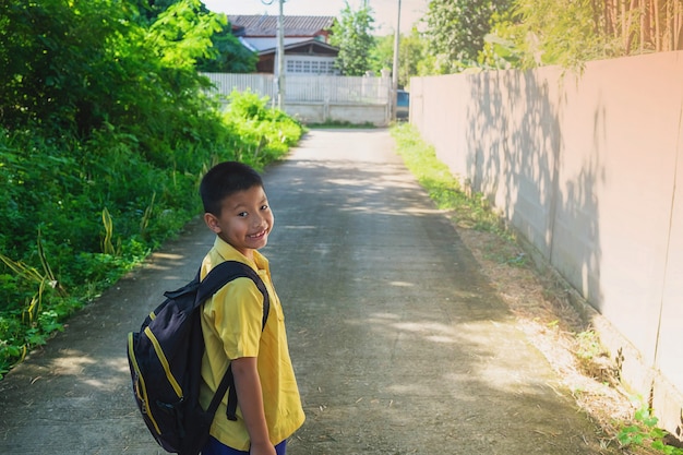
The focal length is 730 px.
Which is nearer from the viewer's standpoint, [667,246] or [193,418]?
[193,418]

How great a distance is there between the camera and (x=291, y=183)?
1352 centimetres

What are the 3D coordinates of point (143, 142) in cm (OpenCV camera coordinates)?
(-323, -139, 1198)

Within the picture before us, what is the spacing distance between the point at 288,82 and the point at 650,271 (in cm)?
3025

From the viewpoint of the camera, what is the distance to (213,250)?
90.7 inches

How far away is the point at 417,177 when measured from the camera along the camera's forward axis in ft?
47.9

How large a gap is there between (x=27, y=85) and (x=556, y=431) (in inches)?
347

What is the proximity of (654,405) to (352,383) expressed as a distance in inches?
68.1

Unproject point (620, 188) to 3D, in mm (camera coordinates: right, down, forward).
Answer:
(1885, -266, 4969)

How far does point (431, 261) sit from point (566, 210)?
1752mm

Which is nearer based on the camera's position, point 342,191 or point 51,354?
point 51,354

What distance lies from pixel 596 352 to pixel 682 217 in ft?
4.79

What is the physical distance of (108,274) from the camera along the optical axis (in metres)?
6.87

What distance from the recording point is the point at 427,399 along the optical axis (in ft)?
14.2

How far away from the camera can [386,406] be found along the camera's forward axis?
4234 mm

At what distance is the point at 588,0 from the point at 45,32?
708cm

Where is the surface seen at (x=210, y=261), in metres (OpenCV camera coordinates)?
(-0.41, 0.11, 2.29)

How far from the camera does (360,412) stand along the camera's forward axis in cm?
414

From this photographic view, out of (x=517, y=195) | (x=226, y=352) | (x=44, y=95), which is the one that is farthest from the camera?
(x=44, y=95)

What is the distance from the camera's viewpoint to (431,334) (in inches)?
216

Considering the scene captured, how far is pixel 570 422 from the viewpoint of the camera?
4.02 meters

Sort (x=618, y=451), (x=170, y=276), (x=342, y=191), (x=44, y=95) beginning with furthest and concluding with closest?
(x=342, y=191) > (x=44, y=95) > (x=170, y=276) > (x=618, y=451)
